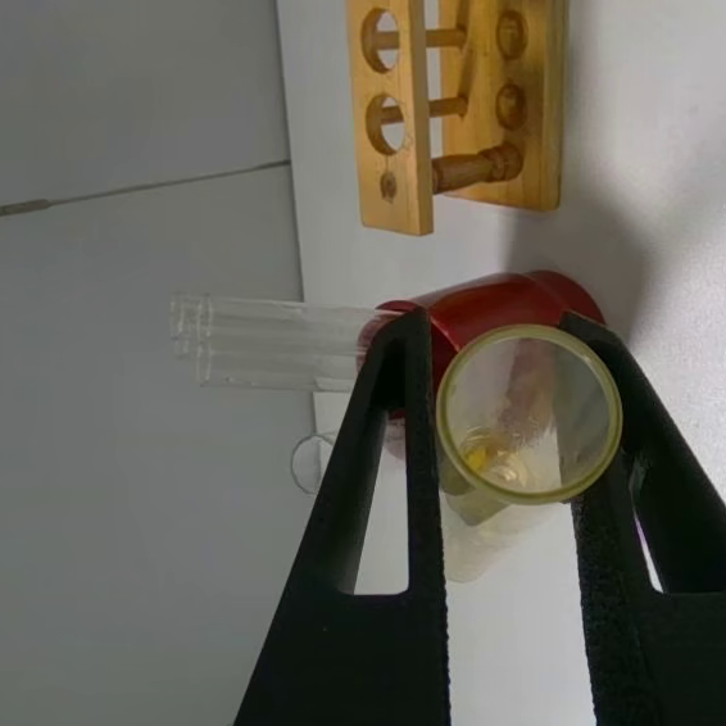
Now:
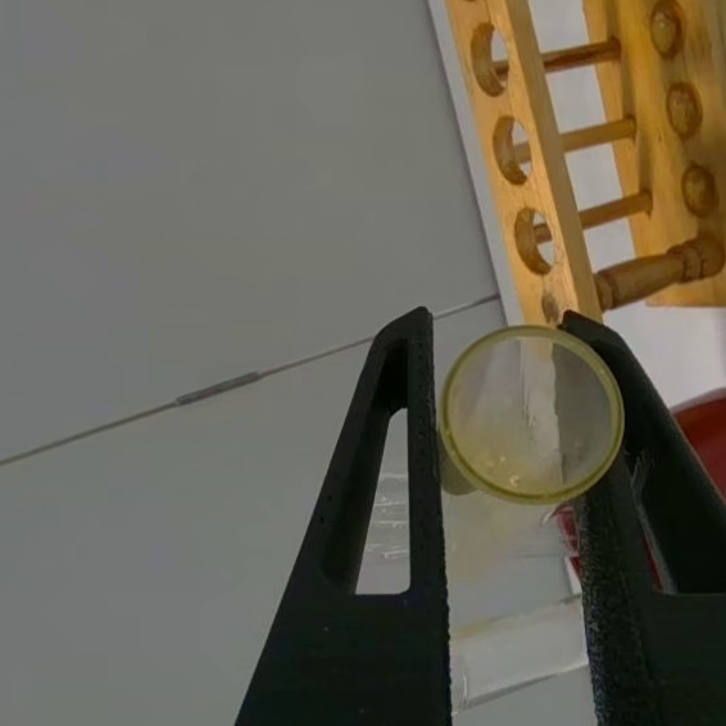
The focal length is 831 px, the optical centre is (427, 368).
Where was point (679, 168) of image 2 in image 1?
[497, 83]
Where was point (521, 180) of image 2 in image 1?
[383, 69]
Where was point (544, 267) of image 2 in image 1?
[388, 148]
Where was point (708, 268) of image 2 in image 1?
[509, 173]
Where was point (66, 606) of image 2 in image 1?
out of view
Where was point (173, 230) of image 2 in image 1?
out of view
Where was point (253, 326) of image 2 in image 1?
[46, 152]
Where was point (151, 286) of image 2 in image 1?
out of view
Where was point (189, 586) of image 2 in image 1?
out of view
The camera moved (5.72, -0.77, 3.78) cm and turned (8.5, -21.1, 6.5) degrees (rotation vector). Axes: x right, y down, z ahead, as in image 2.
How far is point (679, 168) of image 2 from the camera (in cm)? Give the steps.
In image 1: (497, 83)
Lens distortion: small
Without the rotation = (497, 83) rotated by (-8.5, 21.1, -6.5) degrees = (791, 171)
Disparity in x = 791 − 679 = 112 px
Pixels from centre = 791 − 427 = 364 px
Depth = (focal length × move right − pixels from centre × move ahead) ÷ disparity = (831 × 5.72 − 364 × 3.78) ÷ 112 = (4753.32 − 1375.92) ÷ 112 = 3377.4 ÷ 112 = 30.2 cm
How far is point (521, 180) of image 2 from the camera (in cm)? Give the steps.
In image 1: (383, 69)
Lens distortion: small
Without the rotation = (383, 69) rotated by (-8.5, 21.1, -6.5) degrees = (666, 183)
Disparity in x = 666 − 521 = 145 px
Pixels from centre = 666 − 427 = 239 px
Depth = (focal length × move right − pixels from centre × move ahead) ÷ disparity = (831 × 5.72 − 239 × 3.78) ÷ 145 = (4753.32 − 903.42) ÷ 145 = 3849.9 ÷ 145 = 26.6 cm
